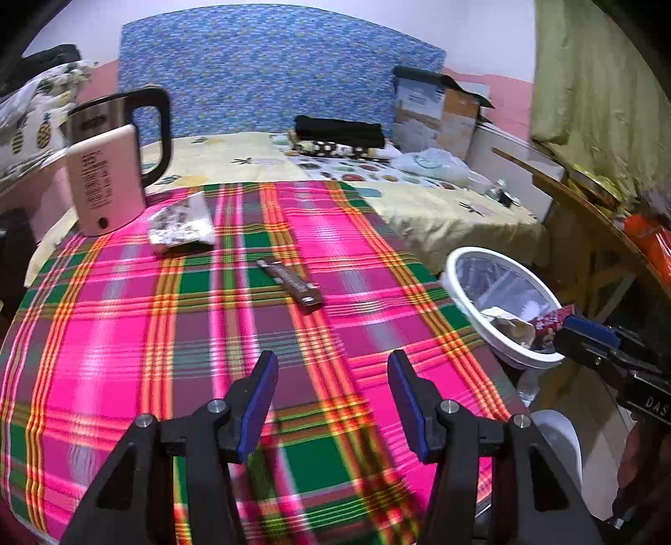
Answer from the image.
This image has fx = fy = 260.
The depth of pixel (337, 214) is 41.0 centimeters.
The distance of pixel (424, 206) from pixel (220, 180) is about 62.2 centimeters.
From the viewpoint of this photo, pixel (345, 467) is 13.2 centimeters away.
